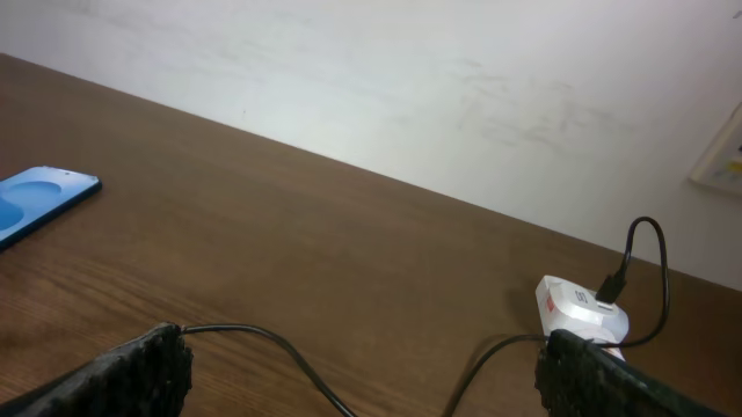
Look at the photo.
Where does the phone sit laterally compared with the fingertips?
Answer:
left by 12.9 in
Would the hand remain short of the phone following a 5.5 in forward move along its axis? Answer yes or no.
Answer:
yes
